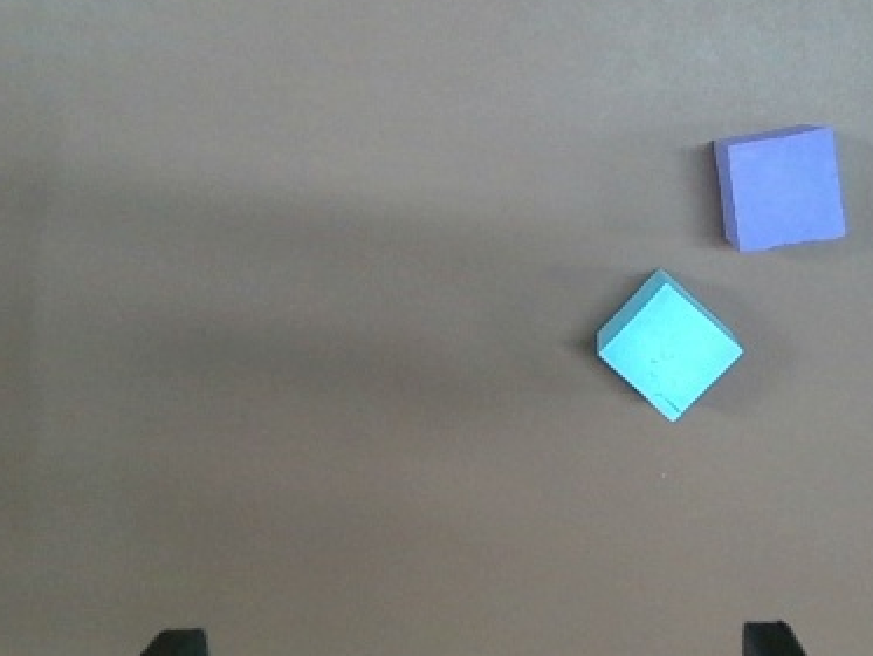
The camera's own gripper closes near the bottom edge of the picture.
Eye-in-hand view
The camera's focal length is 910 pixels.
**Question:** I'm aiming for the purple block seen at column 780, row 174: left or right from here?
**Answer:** right

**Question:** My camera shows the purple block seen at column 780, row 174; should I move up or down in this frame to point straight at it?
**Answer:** up

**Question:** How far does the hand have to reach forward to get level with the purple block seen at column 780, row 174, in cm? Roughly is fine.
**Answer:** approximately 35 cm

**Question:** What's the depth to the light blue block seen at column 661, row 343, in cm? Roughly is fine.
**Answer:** approximately 52 cm

